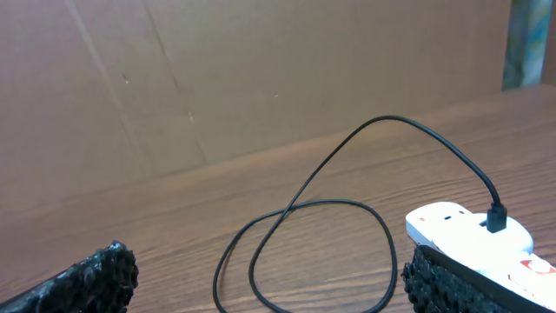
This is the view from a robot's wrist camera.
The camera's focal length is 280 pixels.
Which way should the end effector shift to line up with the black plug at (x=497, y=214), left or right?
right
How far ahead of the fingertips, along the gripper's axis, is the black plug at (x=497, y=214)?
114 mm
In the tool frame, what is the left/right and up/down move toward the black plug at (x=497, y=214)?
right by 177 mm, down by 65 mm
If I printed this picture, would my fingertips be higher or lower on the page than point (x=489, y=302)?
higher
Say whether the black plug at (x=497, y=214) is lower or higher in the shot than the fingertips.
higher
